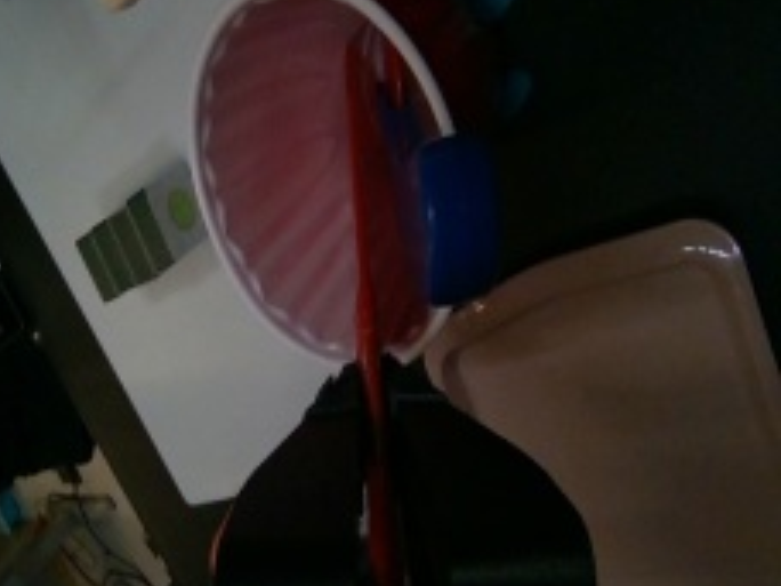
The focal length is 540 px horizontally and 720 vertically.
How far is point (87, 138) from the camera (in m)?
0.38
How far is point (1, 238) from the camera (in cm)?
49.0
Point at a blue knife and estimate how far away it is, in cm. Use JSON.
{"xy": [443, 200], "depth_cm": 10.6}
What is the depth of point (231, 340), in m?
0.39
